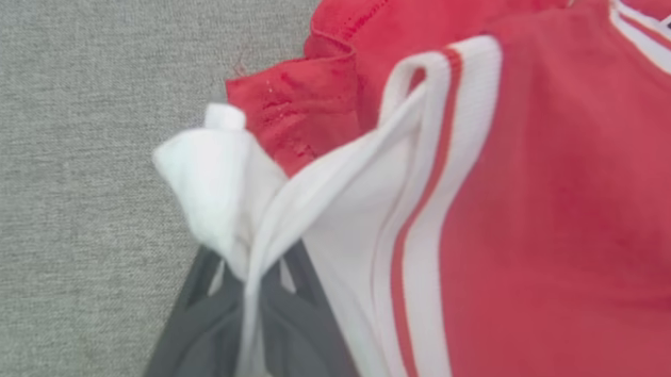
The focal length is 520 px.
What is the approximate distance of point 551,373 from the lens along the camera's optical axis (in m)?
0.168

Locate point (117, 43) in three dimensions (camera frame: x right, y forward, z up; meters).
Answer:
(-0.086, 0.195, 0.057)

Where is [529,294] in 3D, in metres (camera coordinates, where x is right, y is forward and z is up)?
(0.061, 0.174, -0.034)

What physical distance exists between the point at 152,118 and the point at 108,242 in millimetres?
48

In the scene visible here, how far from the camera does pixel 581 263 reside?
0.182m

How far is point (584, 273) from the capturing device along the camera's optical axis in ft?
0.596

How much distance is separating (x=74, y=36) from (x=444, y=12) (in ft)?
0.480

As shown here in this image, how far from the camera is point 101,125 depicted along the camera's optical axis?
0.183 metres

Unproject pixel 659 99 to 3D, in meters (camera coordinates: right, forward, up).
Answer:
(0.116, 0.200, 0.032)

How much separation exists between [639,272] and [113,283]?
176 millimetres

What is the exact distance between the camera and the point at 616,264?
0.601 feet

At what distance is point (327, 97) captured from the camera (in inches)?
7.28

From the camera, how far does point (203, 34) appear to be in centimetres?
20.3

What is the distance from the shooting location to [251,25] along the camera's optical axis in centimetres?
20.9

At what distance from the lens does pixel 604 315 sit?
0.179 m
